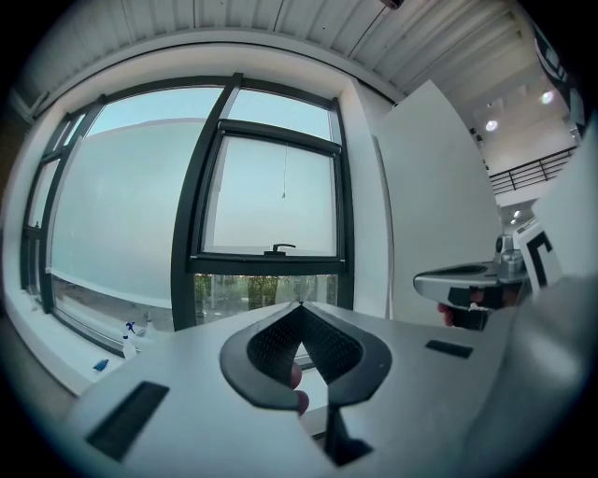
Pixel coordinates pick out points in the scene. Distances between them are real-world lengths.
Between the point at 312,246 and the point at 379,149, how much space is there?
687mm

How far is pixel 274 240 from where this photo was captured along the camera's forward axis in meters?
0.794

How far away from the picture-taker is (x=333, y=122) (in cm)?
103.7

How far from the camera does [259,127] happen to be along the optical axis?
2.399 ft

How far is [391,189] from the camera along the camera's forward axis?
0.573 meters

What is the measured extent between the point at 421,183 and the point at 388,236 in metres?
0.272

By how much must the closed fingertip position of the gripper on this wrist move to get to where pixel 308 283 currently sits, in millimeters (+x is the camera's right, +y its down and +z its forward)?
(53, 239, 748)

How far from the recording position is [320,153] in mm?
946

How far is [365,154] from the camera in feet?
2.425

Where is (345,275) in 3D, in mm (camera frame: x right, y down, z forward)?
(284, 241, 827)

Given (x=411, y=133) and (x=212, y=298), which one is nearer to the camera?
(x=411, y=133)

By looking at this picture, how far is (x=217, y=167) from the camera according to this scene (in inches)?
28.17

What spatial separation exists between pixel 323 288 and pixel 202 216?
83.1 centimetres

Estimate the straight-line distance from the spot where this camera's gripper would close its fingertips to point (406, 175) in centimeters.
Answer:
66.7

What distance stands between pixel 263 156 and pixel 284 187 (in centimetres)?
25.5

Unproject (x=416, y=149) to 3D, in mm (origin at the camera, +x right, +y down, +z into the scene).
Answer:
(483, -360, 426)

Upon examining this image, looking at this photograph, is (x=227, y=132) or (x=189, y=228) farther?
(x=227, y=132)

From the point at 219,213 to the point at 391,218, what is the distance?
87.2 cm

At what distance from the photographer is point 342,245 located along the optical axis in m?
0.832

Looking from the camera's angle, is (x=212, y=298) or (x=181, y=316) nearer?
(x=181, y=316)

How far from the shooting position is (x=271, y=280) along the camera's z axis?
78.0 centimetres

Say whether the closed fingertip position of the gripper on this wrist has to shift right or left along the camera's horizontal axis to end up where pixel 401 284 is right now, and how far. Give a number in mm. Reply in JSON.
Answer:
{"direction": "right", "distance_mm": 413}

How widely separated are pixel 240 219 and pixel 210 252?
0.775ft

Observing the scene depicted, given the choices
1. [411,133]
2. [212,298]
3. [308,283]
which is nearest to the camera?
[411,133]

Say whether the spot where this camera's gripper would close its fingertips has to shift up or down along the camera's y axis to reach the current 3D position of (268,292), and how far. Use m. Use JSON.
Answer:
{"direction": "down", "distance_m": 0.268}

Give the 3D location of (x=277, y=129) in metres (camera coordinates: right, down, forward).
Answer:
(-0.135, -0.692, 0.771)

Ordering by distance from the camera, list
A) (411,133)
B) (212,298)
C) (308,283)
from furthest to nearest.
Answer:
(308,283), (212,298), (411,133)
